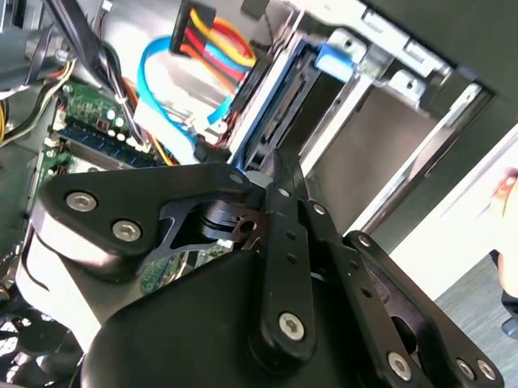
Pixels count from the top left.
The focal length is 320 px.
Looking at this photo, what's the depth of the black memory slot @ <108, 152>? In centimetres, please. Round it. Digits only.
29
